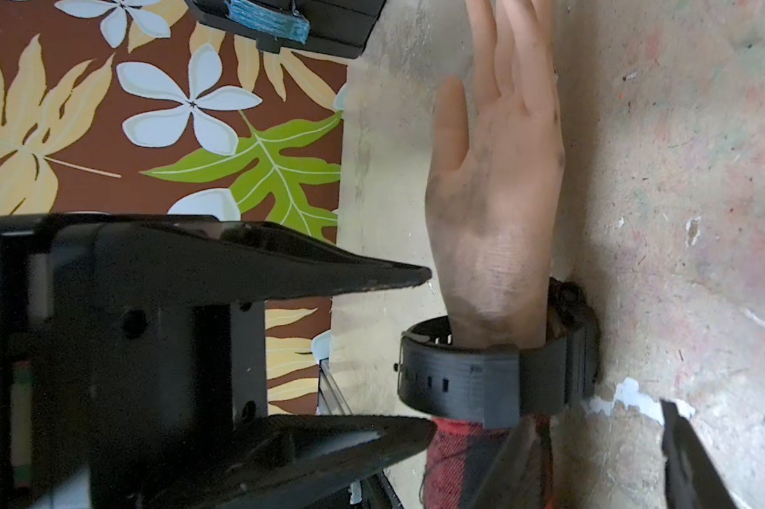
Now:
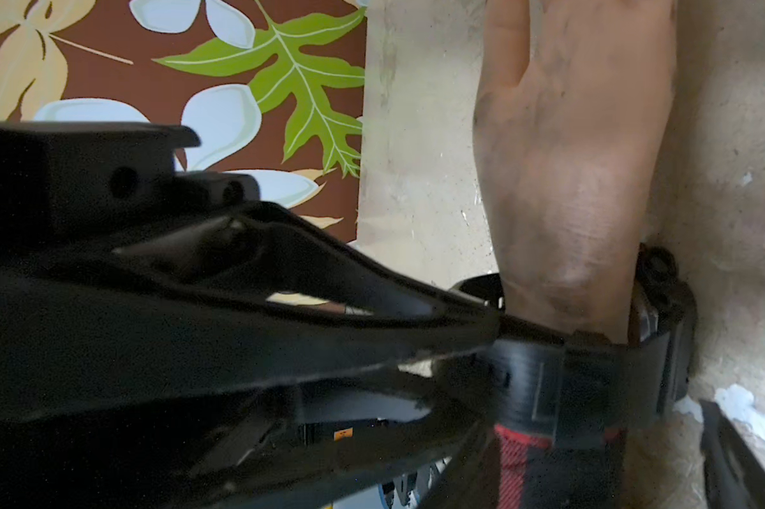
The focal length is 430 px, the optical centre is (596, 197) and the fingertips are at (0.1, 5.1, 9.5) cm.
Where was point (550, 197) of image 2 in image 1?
[480, 248]
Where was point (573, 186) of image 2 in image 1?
[494, 238]
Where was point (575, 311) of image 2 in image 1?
[499, 328]
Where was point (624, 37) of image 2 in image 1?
[524, 134]
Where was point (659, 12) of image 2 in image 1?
[545, 117]
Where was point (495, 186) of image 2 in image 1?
[442, 246]
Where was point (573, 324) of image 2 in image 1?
[499, 339]
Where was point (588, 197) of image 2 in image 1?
[504, 245]
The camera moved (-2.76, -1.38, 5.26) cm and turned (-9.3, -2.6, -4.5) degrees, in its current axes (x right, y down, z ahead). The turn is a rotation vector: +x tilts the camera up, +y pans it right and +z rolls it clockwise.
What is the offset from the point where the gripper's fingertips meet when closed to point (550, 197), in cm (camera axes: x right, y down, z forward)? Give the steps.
Same point in image 1: (480, 248)
Lens distortion: small
Corrected for the turn = (480, 248) rotated by (9.3, 2.6, 4.5) degrees = (500, 169)
Shift in x = 500 - 550 = -50 px
Pixels from centre = 500 - 596 = -96 px
Depth = (focal length · move right - pixels from centre · move ahead) / shift = (430 · (-2.76) - (-96) · 5.26) / (-50) = (-1186.8 - (-504.96)) / (-50) = -681.84 / (-50) = 13.6 cm
Right of the camera = (x - centre x) · depth / focal length = (550 - 596) · 13.6 / 430 = -1.5 cm
Down from the camera = (y - centre y) · depth / focal length = (197 - 197) · 13.6 / 430 = 0.0 cm
Offset = (right, down, depth) - fingertips = (-1.5, 0.0, 13.6) - (0.1, 5.1, 9.5) = (-1.6, -5.1, 4.1) cm
Between the fingers? no
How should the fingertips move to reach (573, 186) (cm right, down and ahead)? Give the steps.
Same point in image 1: (494, 238)
Lens distortion: small
Corrected for the turn = (494, 238) rotated by (9.3, 2.6, 4.5) degrees = (514, 161)
Shift in x = 514 - 573 = -59 px
Pixels from centre = 514 - 596 = -82 px
Depth = (focal length · move right - pixels from centre · move ahead) / shift = (430 · (-2.76) - (-82) · 5.26) / (-59) = (-1186.8 - (-431.32)) / (-59) = -755.48 / (-59) = 12.8 cm
Right of the camera = (x - centre x) · depth / focal length = (573 - 596) · 12.8 / 430 = -0.7 cm
Down from the camera = (y - centre y) · depth / focal length = (186 - 197) · 12.8 / 430 = -0.3 cm
Offset = (right, down, depth) - fingertips = (-0.7, -0.3, 12.8) - (0.1, 5.1, 9.5) = (-0.8, -5.4, 3.3) cm
Between the fingers? no
